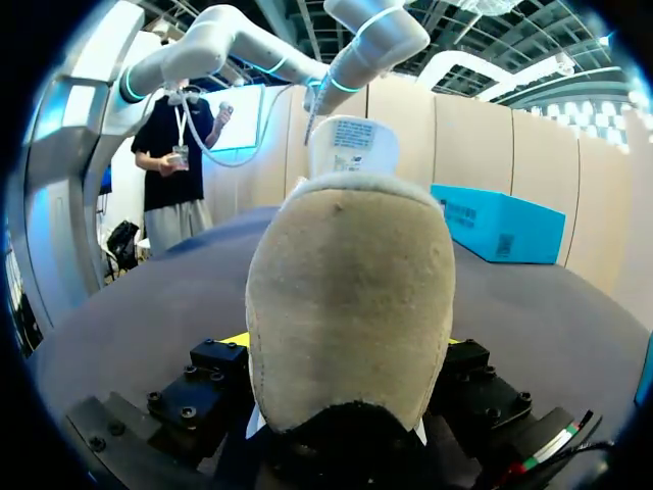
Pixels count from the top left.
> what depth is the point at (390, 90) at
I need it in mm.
1365
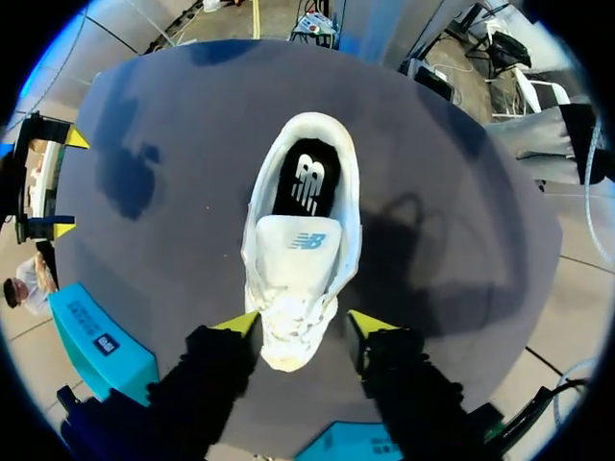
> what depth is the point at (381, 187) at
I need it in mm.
242
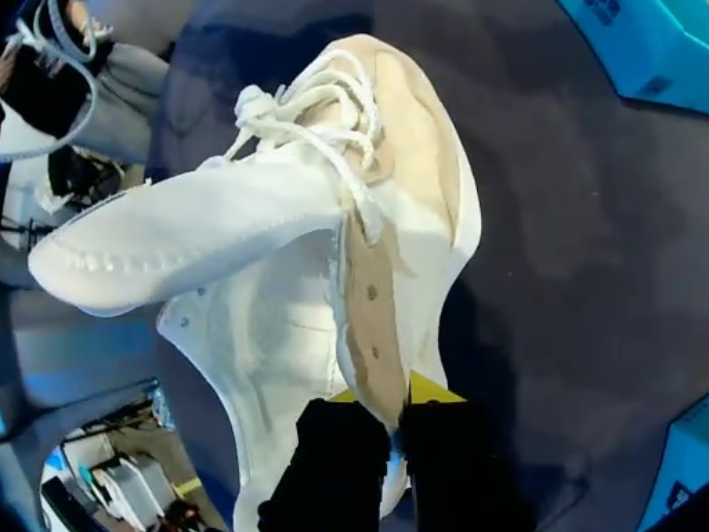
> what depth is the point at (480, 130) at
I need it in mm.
230
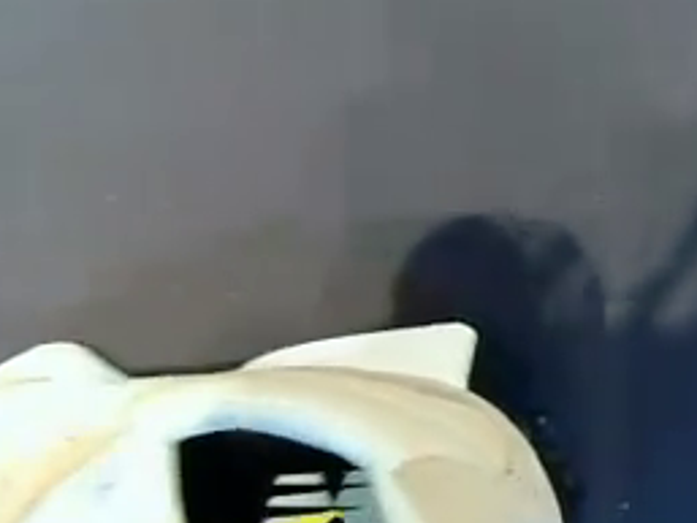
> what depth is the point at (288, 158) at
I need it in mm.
198
